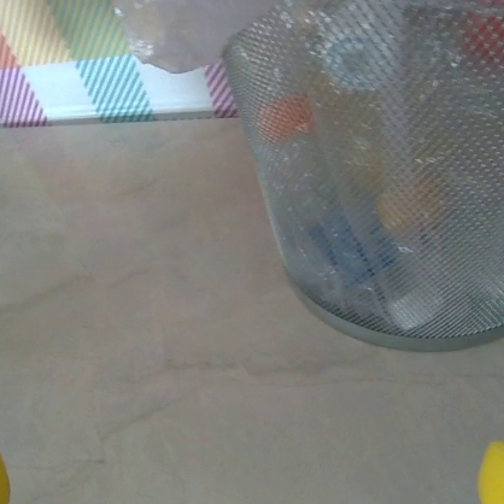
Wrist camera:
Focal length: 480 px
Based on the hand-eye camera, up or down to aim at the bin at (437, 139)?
up
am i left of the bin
yes
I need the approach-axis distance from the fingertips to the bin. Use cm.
13.4cm
